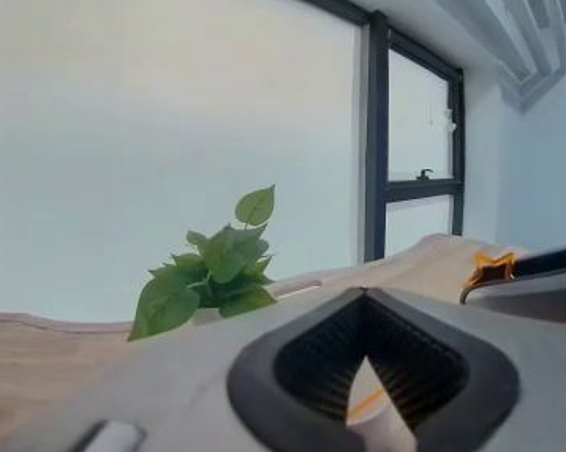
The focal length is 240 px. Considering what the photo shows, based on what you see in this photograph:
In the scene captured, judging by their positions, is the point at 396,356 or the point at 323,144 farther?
the point at 323,144

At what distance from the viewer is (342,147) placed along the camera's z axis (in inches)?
37.20

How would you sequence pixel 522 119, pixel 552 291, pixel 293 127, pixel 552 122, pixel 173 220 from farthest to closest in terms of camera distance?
pixel 522 119 → pixel 552 122 → pixel 293 127 → pixel 173 220 → pixel 552 291

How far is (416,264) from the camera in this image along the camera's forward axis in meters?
0.599

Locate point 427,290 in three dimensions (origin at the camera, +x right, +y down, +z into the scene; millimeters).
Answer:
(305, 157, 467)

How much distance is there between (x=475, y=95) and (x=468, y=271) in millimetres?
1375

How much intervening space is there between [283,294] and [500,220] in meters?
1.557

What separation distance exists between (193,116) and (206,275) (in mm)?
602

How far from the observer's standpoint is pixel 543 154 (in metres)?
1.222

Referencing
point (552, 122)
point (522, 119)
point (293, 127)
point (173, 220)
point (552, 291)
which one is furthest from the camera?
point (522, 119)

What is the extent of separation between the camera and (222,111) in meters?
0.735

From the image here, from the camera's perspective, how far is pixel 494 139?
3.392 ft

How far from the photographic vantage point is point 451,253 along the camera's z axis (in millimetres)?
626

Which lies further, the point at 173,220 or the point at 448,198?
the point at 448,198

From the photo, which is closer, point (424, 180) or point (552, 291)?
point (552, 291)

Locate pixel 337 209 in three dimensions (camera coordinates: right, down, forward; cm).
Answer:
(22.7, -6.6, 99.9)

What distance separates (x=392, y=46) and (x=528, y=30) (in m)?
1.054

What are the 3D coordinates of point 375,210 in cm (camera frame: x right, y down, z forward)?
(38.3, -5.4, 95.5)

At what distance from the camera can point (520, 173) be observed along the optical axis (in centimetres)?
144.4

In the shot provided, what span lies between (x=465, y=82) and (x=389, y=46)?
77.4 cm

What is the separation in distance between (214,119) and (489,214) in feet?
5.252

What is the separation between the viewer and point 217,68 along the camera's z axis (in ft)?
2.264

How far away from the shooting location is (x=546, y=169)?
122.8 cm
